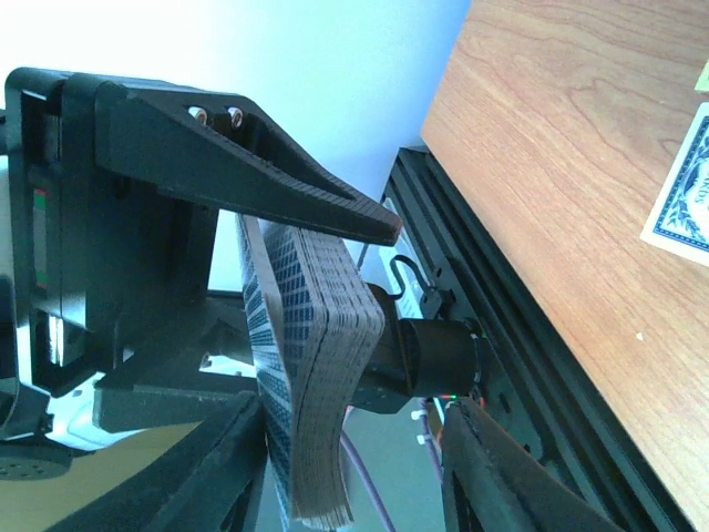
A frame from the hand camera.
**Give the 3D distance separating point (193, 102) and point (588, 223). Report lengths in millimetres. No need to be exact.**
236 millimetres.

**What's the depth of point (579, 380) in this frame, in millimetres? No need to be exact.**
273 millimetres.

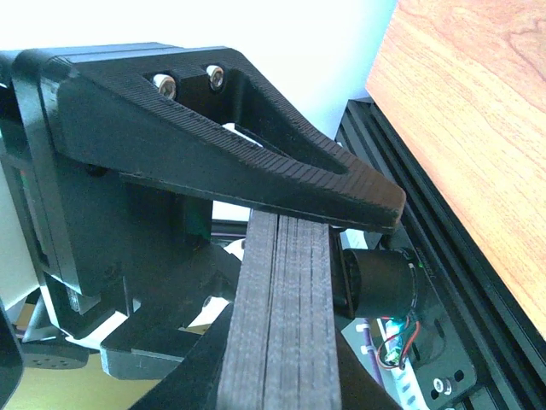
**Give the 3D distance separating point (375, 224) and point (273, 278). Report lengths in millimetres. No need to be exact.**
27 millimetres.

**What's the depth of point (446, 178) in this frame, in millimetres? No need to be exact.**
276 millimetres.

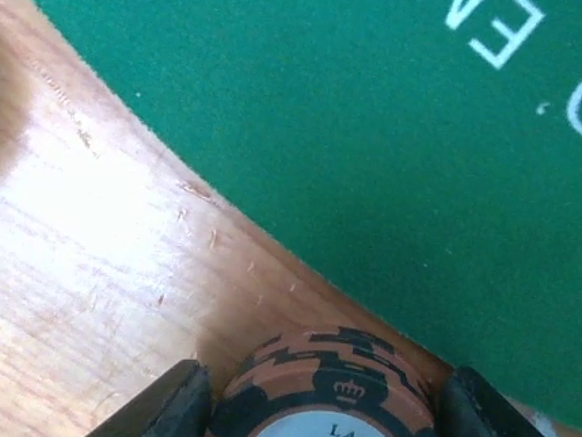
**Give the 3D distance separating point (60, 234) and point (436, 189). Report lengths in millimetres. No need to be exact.**
65 millimetres.

**What's the depth of point (573, 200) in this frame, in millimetres? No need to be exact.**
82 millimetres.

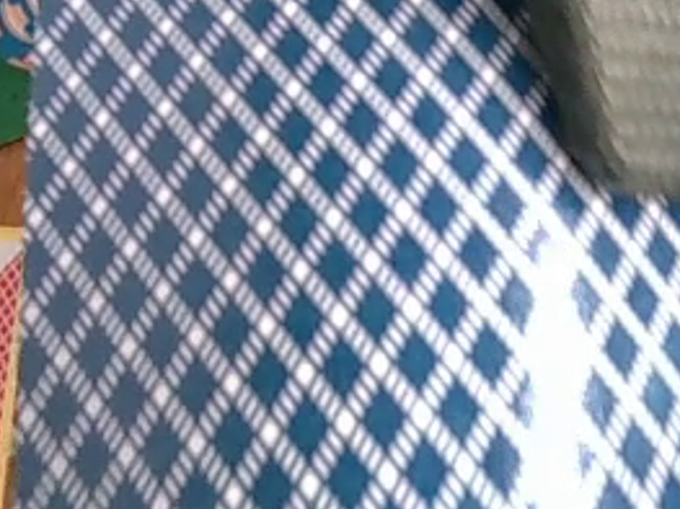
**Give the 3D distance separating point (583, 205) and point (94, 16). Report lengths in millimetres. No need to be exact.**
38 millimetres.

**What's the depth of point (239, 34) in this frame, in millimetres? No need to be exact.**
70 millimetres.

